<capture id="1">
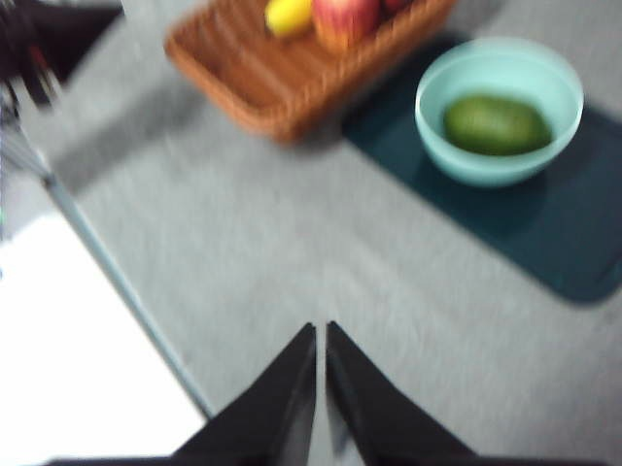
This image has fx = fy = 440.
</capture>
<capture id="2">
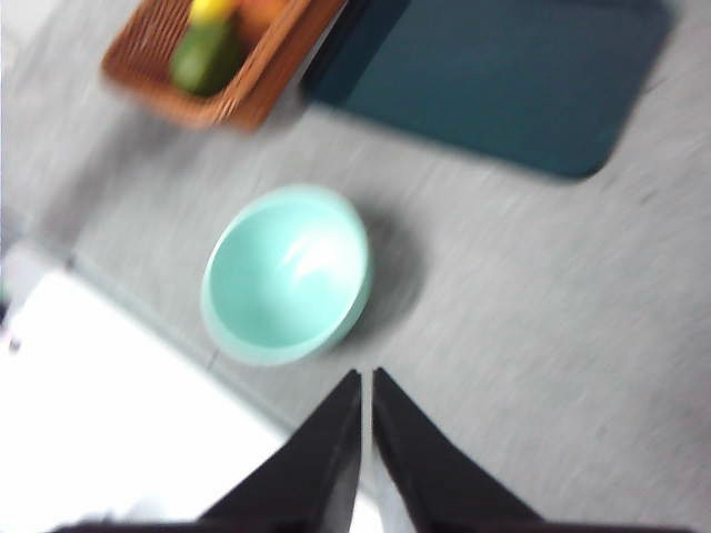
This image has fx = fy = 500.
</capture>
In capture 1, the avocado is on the right.
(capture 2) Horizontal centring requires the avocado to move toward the right.
